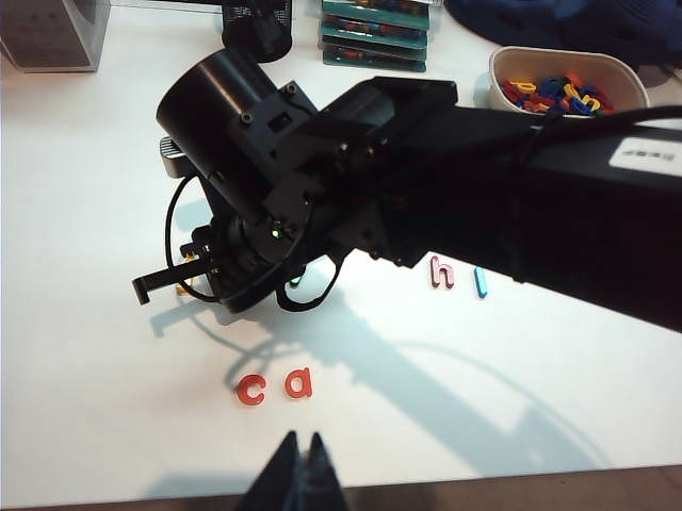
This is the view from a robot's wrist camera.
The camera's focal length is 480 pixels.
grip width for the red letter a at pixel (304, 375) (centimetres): 2.1
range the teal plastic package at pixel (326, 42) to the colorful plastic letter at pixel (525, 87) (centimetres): 24.9
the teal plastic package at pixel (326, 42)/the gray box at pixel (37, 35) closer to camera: gray box
